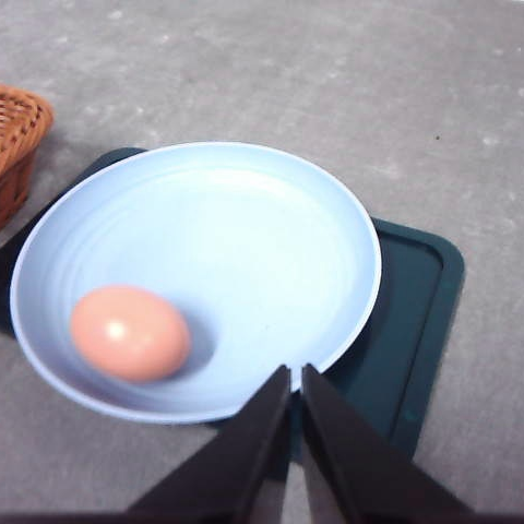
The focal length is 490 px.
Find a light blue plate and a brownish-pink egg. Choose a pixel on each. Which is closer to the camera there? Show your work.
Light blue plate: pixel (239, 231), depth ≈ 31.6 cm
Brownish-pink egg: pixel (128, 332), depth ≈ 22.5 cm
Compare the depths: 22.5 < 31.6
Closer to the camera: brownish-pink egg
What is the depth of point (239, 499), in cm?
6.8
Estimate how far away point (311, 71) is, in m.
0.458
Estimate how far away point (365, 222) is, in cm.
28.9
